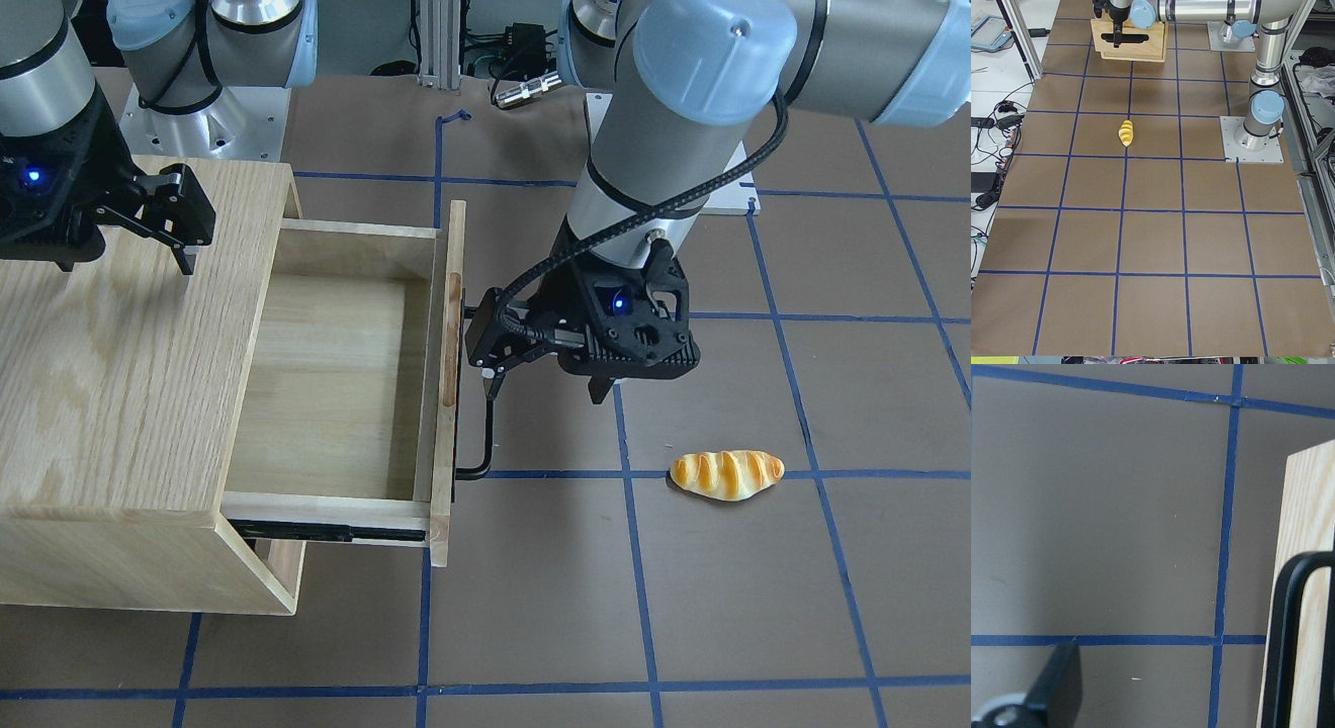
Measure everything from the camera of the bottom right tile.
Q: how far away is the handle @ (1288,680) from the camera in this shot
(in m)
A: Approx. 0.176 metres.
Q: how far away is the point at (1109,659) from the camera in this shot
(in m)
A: Approx. 0.407 metres.
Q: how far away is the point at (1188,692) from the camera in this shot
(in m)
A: Approx. 0.420 metres.
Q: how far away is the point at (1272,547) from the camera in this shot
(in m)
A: Approx. 0.425 metres.
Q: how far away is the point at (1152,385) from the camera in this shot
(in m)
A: Approx. 0.401 metres.
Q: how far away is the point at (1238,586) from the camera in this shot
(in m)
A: Approx. 0.422 metres.
